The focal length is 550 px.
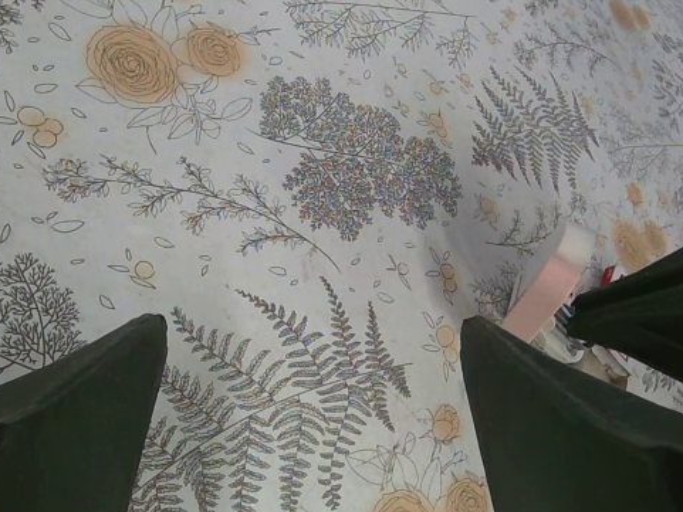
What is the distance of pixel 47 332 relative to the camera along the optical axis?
187mm

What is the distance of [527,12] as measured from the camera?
44.0cm

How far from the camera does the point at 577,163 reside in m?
0.41

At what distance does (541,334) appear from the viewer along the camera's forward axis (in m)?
0.32

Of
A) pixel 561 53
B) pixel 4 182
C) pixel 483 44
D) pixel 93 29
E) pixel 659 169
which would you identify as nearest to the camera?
pixel 4 182

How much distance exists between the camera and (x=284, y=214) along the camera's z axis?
25.6cm

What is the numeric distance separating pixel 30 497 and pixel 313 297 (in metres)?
0.18

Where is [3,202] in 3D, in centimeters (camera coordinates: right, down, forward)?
(-12.0, -1.9, 19.1)

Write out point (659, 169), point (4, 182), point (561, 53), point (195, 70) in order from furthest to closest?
point (659, 169), point (561, 53), point (195, 70), point (4, 182)

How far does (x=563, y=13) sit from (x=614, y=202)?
173 millimetres

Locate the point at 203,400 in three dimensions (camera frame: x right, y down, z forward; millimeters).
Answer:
(-53, 56, 210)

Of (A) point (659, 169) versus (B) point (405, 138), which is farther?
(A) point (659, 169)

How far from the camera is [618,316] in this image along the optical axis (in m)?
0.28

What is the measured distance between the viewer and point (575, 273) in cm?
24.7

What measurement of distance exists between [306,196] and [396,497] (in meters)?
0.14

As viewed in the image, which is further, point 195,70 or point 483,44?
point 483,44

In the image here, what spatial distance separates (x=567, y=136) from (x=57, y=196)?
1.160 feet

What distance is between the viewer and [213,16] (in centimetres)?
26.7

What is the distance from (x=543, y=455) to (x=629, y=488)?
1.06 inches

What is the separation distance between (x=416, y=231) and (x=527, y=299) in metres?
0.07

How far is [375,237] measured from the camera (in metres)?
0.28

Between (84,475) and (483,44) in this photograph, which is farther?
(483,44)

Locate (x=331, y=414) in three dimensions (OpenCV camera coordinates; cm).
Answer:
(-0.4, 6.9, 23.9)
